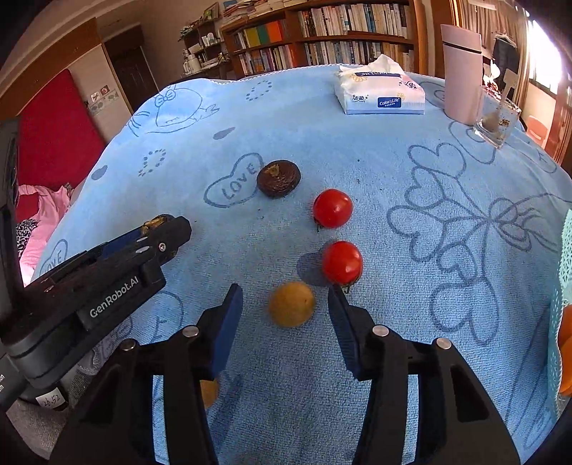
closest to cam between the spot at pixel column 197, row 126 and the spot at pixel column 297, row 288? The spot at pixel column 297, row 288 is closest.
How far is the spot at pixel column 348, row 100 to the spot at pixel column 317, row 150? roughly 103 mm
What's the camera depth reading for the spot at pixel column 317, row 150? It's 220 mm away.
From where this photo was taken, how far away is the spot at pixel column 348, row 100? I'd estimate 243 mm.
